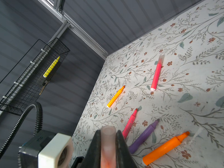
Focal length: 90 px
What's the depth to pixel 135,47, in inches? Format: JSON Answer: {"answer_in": 20.8}
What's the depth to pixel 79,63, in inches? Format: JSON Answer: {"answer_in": 27.5}
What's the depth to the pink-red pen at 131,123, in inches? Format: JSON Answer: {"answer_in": 12.1}
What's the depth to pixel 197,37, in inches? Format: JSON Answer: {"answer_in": 11.5}
